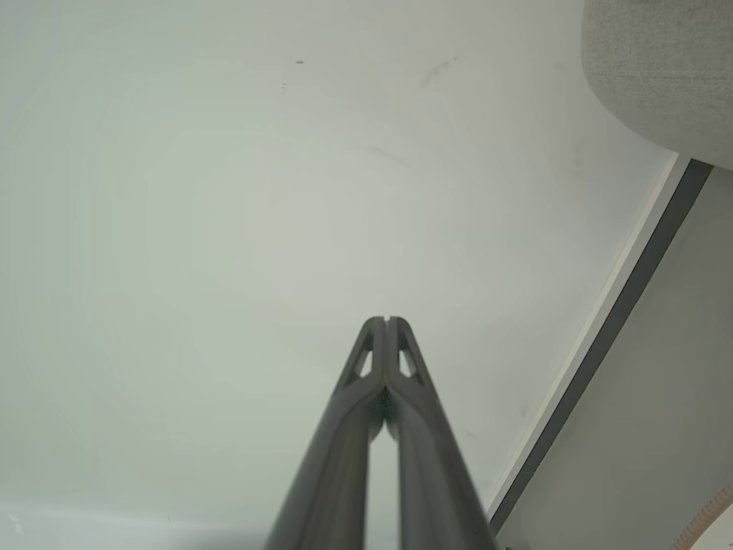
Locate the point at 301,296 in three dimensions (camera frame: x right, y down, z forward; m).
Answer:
(-0.103, 0.035, 0.599)

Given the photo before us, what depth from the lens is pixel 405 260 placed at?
567 millimetres

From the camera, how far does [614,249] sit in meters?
0.550

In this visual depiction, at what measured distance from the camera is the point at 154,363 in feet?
2.185

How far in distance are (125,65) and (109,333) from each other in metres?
0.410

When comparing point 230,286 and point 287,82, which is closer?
point 287,82

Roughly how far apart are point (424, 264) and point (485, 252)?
9.3 cm

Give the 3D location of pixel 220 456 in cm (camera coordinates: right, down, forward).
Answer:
(-30.4, 37.6, 76.4)

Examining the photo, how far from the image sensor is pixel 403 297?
59.4 centimetres

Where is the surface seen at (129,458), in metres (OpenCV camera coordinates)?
(-0.498, 0.385, 0.775)

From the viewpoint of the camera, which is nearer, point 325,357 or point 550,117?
point 550,117

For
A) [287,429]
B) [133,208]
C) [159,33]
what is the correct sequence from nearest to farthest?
[159,33] → [133,208] → [287,429]

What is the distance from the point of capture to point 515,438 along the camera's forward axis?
72.2 cm

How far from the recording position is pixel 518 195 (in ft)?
1.713

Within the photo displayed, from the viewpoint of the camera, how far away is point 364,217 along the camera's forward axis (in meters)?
0.542

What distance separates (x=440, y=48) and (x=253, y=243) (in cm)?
35.3

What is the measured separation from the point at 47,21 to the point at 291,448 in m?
0.741

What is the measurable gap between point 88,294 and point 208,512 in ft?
1.905

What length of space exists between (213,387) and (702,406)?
0.770m

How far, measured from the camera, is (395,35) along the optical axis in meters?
0.451

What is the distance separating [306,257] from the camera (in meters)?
0.570

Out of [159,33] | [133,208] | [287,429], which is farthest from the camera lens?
[287,429]
